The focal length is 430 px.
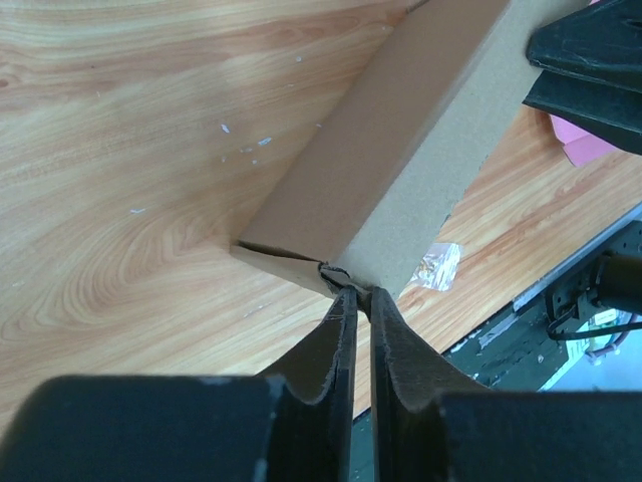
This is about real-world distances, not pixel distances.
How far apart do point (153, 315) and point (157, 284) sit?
17 mm

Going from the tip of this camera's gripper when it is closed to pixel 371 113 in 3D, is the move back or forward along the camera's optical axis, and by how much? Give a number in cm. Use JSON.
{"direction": "forward", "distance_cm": 6.8}

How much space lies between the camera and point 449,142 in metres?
0.164

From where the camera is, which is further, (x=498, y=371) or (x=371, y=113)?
(x=498, y=371)

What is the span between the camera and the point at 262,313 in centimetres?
27.6

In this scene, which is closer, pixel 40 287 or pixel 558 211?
pixel 40 287

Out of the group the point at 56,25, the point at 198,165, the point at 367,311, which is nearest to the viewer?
the point at 367,311

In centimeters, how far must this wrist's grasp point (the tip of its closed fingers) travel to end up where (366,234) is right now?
2.3

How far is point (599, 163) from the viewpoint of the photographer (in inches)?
17.53

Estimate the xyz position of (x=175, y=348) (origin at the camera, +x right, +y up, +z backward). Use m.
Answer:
(-0.081, -0.061, -0.253)

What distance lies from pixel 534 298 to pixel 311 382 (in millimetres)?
411

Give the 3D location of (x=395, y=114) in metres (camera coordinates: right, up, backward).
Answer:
(0.034, 0.056, -0.191)

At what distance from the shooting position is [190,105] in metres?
0.238

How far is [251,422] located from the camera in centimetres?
3.2

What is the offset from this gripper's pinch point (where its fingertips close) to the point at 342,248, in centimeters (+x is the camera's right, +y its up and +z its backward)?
(-0.7, 1.6, -0.7)

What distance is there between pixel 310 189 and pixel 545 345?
0.347 meters

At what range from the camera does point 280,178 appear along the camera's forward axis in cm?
26.8

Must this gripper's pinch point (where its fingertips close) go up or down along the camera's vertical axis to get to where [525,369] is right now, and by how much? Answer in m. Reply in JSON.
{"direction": "down", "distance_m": 0.111}

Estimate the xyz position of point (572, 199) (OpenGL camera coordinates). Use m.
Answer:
(0.263, 0.044, -0.428)

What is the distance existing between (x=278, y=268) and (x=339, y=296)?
0.246ft

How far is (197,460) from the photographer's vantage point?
30mm

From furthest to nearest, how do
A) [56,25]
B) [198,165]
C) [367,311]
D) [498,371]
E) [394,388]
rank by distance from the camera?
[498,371]
[198,165]
[56,25]
[367,311]
[394,388]

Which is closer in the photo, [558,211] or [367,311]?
[367,311]

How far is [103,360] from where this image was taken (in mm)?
236

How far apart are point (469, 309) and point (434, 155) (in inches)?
9.73

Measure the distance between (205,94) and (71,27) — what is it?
0.205ft

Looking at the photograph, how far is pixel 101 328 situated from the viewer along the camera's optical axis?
233 mm
